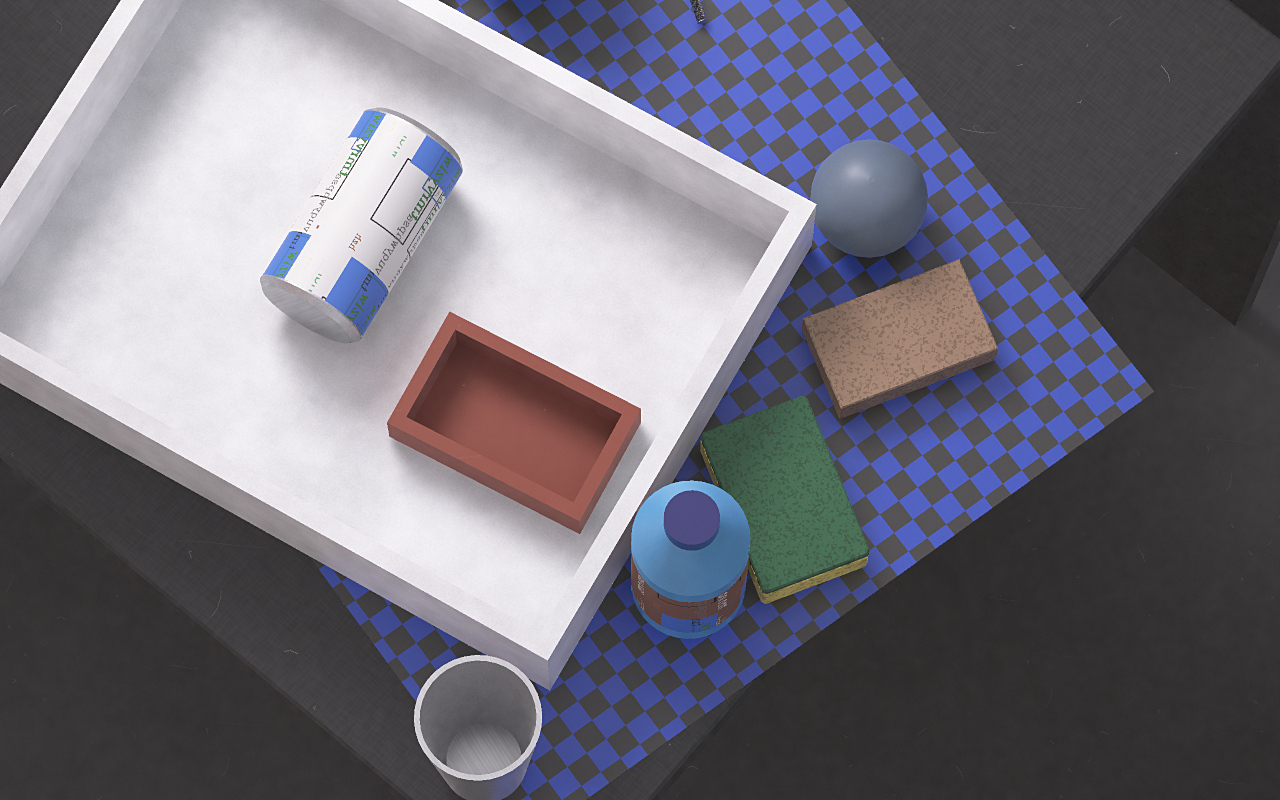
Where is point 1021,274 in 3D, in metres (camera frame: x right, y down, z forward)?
(0.218, -0.072, 2.730)

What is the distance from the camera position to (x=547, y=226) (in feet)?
8.97

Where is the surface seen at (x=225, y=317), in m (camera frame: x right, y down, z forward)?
(-0.236, -0.047, 2.718)

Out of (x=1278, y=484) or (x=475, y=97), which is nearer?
(x=475, y=97)

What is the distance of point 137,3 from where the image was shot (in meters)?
2.69

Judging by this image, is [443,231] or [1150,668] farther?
[1150,668]

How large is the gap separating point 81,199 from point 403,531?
271 millimetres

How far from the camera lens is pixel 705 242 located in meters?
2.73

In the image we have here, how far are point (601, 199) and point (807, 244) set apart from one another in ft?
0.40

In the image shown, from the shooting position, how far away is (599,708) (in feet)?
8.72

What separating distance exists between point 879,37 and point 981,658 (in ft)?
2.46

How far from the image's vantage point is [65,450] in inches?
106.30

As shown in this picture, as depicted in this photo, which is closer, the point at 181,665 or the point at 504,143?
the point at 504,143

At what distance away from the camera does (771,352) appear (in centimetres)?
271.7

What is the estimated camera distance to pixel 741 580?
2.61 metres

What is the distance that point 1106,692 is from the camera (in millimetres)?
3394

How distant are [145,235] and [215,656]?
0.72 meters
